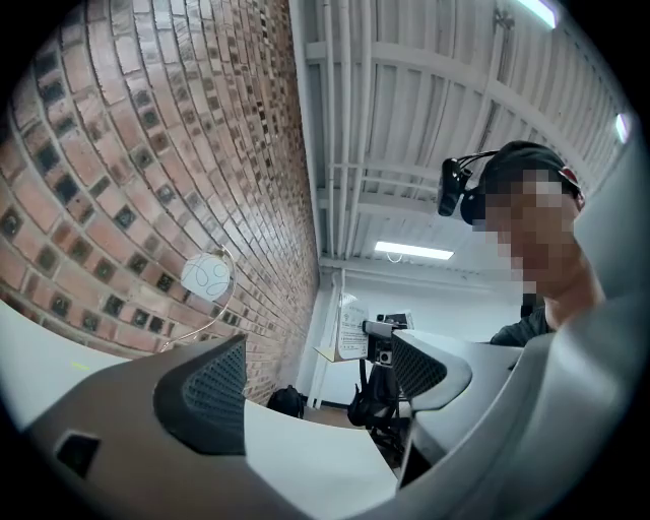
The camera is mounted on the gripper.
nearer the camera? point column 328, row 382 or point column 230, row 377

point column 230, row 377

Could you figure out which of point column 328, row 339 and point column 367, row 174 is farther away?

point column 328, row 339

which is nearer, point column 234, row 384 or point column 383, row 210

point column 234, row 384

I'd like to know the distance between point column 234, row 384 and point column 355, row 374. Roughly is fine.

3.0 meters

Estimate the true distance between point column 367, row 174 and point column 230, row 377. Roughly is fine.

2.2 meters

